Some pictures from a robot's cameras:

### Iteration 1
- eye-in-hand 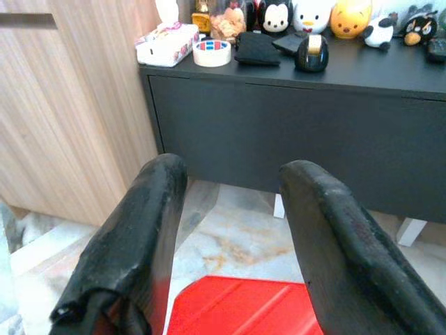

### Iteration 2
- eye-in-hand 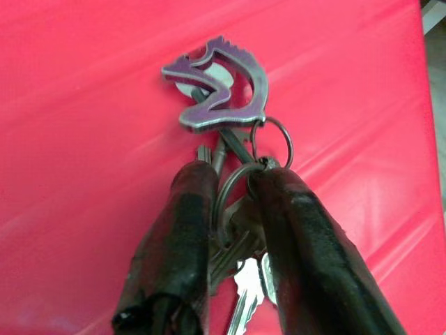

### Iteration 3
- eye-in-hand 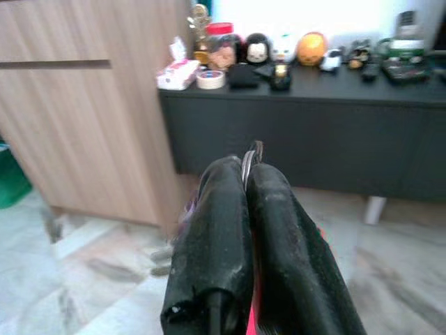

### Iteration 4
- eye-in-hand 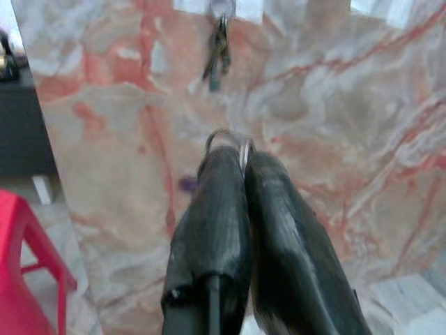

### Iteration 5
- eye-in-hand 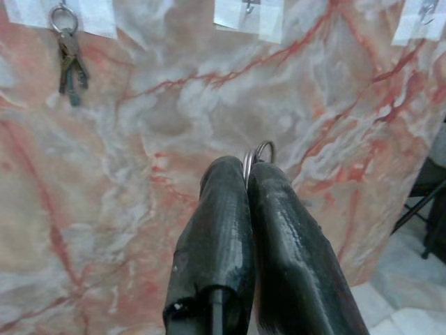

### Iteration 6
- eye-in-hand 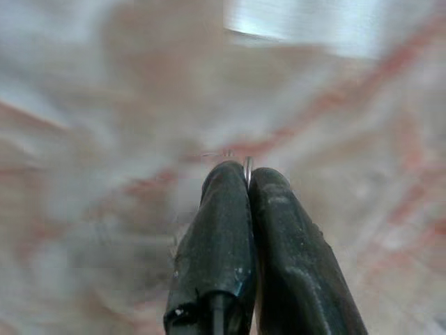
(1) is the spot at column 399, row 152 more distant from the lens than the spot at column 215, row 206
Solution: Yes
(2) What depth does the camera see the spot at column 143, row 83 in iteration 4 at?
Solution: Relative to the camera, the spot at column 143, row 83 in iteration 4 sits at a depth of 328mm.
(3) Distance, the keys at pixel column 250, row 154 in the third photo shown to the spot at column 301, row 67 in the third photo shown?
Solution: The distance of the keys at pixel column 250, row 154 in the third photo shown from the spot at column 301, row 67 in the third photo shown is about 1034mm.
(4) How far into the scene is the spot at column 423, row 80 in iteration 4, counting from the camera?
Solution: The spot at column 423, row 80 in iteration 4 appears at a camera distance of 449mm.
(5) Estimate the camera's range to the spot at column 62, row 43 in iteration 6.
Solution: The spot at column 62, row 43 in iteration 6 has a depth from the camera of 113mm.
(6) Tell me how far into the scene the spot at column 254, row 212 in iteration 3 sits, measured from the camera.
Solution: Along the camera's viewing axis, the spot at column 254, row 212 in iteration 3 is 68mm out.
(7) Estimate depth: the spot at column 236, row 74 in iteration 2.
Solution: The camera's distance to the spot at column 236, row 74 in iteration 2 comes out to 130mm.
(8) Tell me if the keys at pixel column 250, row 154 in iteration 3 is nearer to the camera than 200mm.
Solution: Yes
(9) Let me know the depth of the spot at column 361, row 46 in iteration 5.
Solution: From where the picture was taken, the spot at column 361, row 46 in iteration 5 is about 433mm away.
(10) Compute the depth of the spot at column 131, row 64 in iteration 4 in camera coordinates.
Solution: Measured from the camera, the spot at column 131, row 64 in iteration 4 is 314mm away.
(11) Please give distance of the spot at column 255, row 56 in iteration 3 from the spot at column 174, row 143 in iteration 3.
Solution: The direct distance between the spot at column 255, row 56 in iteration 3 and the spot at column 174, row 143 in iteration 3 works out to 449mm.
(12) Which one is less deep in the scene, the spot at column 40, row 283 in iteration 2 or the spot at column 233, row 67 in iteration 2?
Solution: Of the spot at column 40, row 283 in iteration 2 and the spot at column 233, row 67 in iteration 2, the lower depth value goes to the spot at column 40, row 283 in iteration 2.
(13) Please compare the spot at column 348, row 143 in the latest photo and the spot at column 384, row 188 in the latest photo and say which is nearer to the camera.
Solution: Out of the spot at column 348, row 143 in the latest photo and the spot at column 384, row 188 in the latest photo, closest to the camera is the spot at column 348, row 143 in the latest photo.
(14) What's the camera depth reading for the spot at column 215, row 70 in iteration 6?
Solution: In camera coordinates, the spot at column 215, row 70 in iteration 6 has a depth of 144mm.
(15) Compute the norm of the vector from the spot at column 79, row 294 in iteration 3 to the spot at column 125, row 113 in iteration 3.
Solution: The real-world distance between the spot at column 79, row 294 in iteration 3 and the spot at column 125, row 113 in iteration 3 is approximately 664mm.
